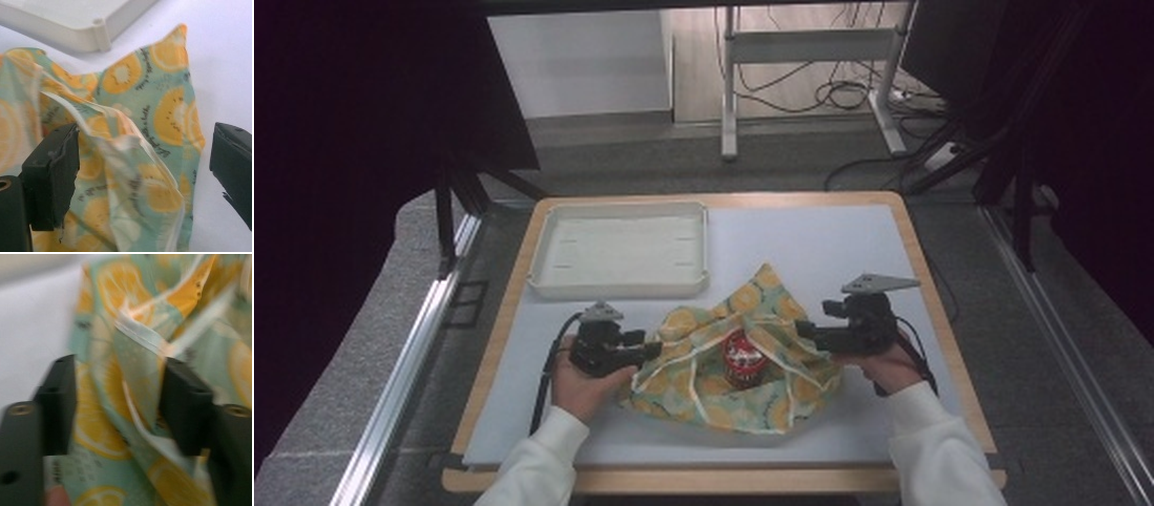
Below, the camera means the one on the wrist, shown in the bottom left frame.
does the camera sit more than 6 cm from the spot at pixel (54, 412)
Yes.
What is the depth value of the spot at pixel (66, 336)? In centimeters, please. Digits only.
14.8
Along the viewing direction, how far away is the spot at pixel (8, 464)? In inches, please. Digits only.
2.0
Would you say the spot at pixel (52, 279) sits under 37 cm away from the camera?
Yes.
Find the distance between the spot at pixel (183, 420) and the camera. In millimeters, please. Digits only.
85
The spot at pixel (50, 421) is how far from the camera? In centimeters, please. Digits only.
7.9
